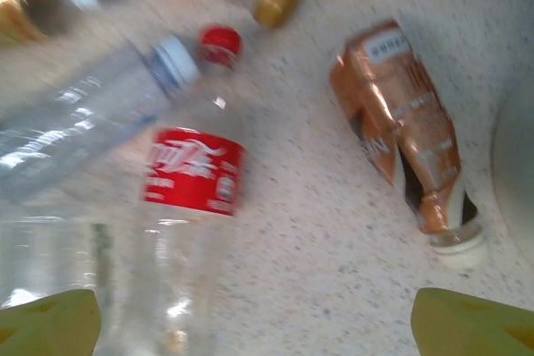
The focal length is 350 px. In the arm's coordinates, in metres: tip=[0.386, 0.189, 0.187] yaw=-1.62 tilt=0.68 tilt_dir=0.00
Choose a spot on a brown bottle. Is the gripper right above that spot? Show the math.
Brown bottle: at (404, 137)
Spot straight below the gripper: (264, 273)
Error right in the image ≈ 0.088 m
Error up in the image ≈ 0.081 m
Image right, in the arm's axes = (cos(yaw), sin(yaw)) = (cos(-1.62), sin(-1.62)) = (-0.049, -0.999)
Image up, in the arm's axes = (-sin(yaw), cos(yaw)) = (0.999, -0.049)
Move = error right * image right + error up * image up = 0.088 * (-0.049, -0.999) + 0.081 * (0.999, -0.049) = (0.077, -0.092) m
Goal = tip + move = (0.386, 0.189) + (0.077, -0.092) = (0.463, 0.097) m
Length of the move = sqrt(0.077^2 + (-0.092)^2) = 0.120 m
Lined up (within 0.02 m)? 0.120 >= 0.02, so no
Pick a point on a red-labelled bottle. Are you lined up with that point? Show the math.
Red-labelled bottle: at (190, 226)
Spot straight below the gripper: (264, 273)
Error right in the image ≈ -0.054 m
Error up in the image ≈ 0.033 m
Image right, in the arm's axes = (cos(yaw), sin(yaw)) = (cos(-1.62), sin(-1.62)) = (-0.049, -0.999)
Image up, in the arm's axes = (-sin(yaw), cos(yaw)) = (0.999, -0.049)
Move = error right * image right + error up * image up = -0.054 * (-0.049, -0.999) + 0.033 * (0.999, -0.049) = (0.036, 0.052) m
Goal = tip + move = (0.386, 0.189) + (0.036, 0.052) = (0.422, 0.241) m
Length of the move = sqrt(0.036^2 + 0.052^2) = 0.063 m
Lined up (within 0.02 m)? 0.063 >= 0.02, so no
